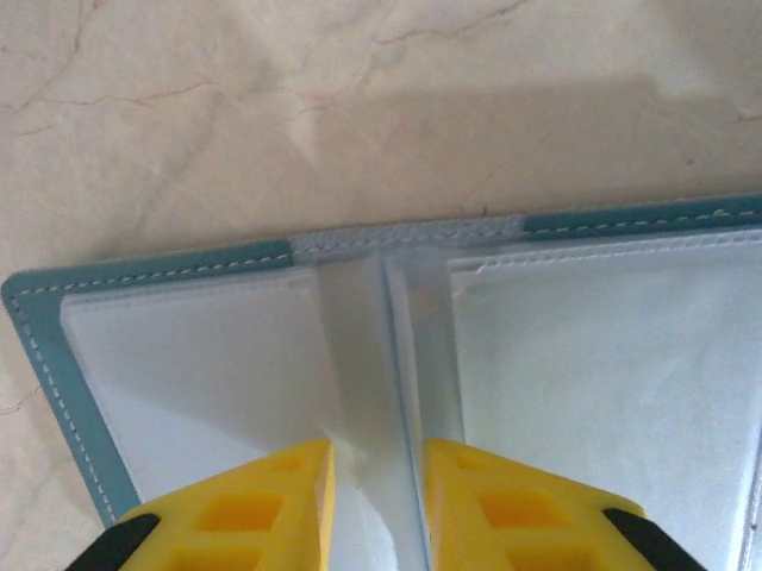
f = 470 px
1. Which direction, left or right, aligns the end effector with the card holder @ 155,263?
Left.
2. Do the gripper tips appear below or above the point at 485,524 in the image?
Above.
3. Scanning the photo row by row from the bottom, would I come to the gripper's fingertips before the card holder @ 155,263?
Yes.
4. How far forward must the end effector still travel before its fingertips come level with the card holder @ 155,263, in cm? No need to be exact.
2 centimetres.
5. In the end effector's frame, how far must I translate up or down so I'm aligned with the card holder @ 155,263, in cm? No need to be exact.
Up: 3 centimetres.
